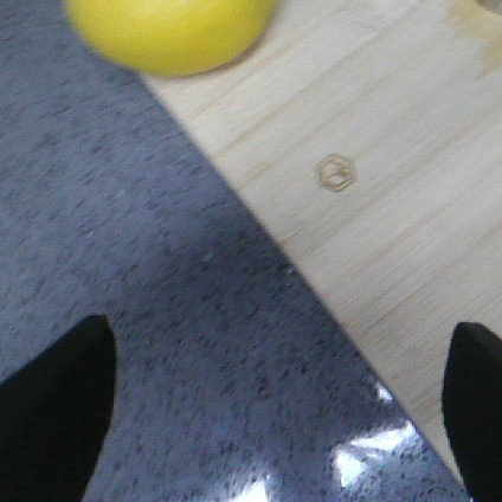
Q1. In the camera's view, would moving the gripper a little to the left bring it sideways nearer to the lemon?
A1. yes

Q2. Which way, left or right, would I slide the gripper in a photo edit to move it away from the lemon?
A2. right

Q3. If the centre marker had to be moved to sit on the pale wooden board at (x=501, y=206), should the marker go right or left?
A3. right

